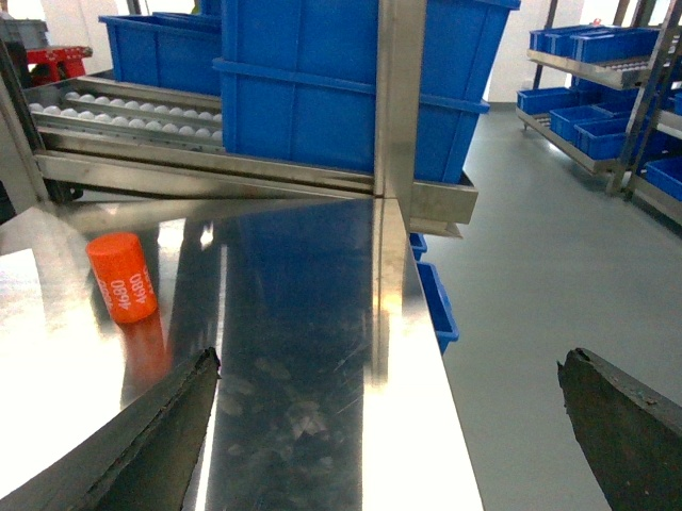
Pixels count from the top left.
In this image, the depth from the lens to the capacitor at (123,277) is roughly 41.1cm.
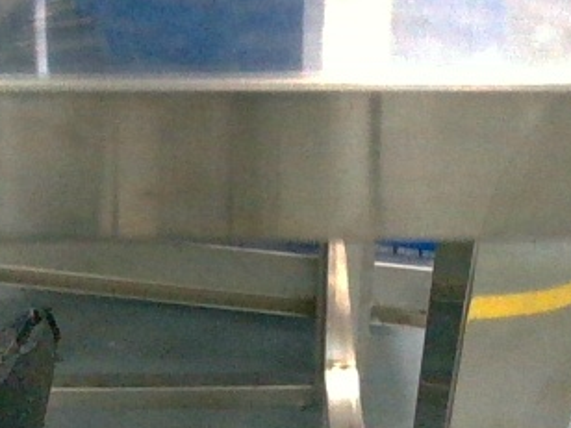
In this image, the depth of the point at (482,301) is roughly 19.8cm.
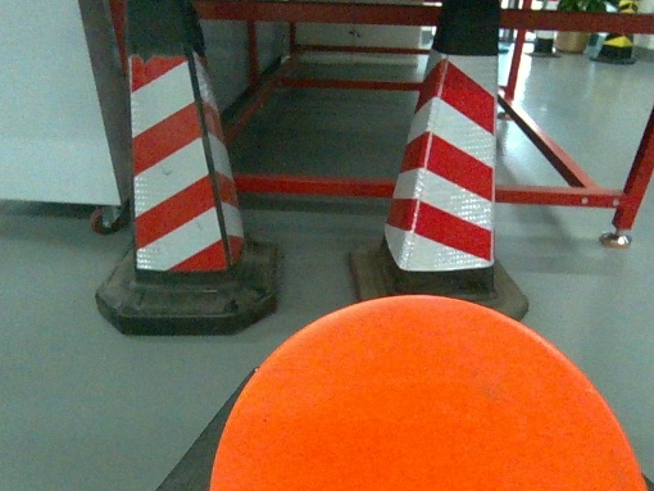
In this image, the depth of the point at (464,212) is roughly 101.5cm.
